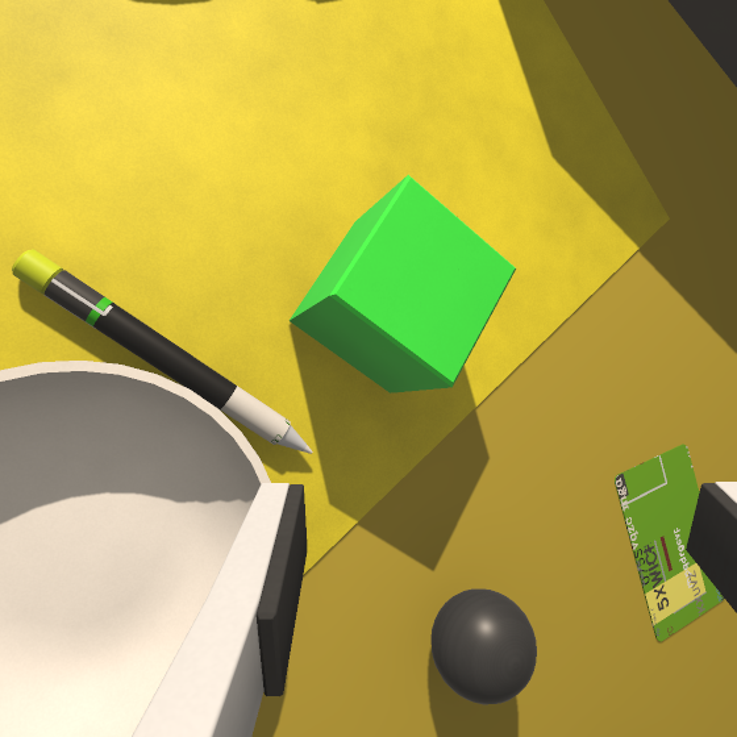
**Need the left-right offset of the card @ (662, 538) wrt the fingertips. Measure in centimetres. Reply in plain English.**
To line the gripper up with the card @ (662, 538), it needs to move 13 centimetres right.

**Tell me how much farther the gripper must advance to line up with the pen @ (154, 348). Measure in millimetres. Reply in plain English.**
The approach depth from the fingertips to the pen @ (154, 348) is about 94 millimetres.

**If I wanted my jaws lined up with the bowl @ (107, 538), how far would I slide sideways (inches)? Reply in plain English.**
Taken left-right from the claw, the bowl @ (107, 538) is located 4 inches left.

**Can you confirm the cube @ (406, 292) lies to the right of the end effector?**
No.

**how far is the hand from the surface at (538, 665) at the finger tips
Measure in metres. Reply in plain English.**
Measured at the fingertips, my distance to the surface at (538, 665) is 0.19 metres.

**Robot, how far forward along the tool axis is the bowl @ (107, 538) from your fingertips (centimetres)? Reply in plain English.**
Looking down the gripper's axis, the fingertips are behind the bowl @ (107, 538) by 7 centimetres.

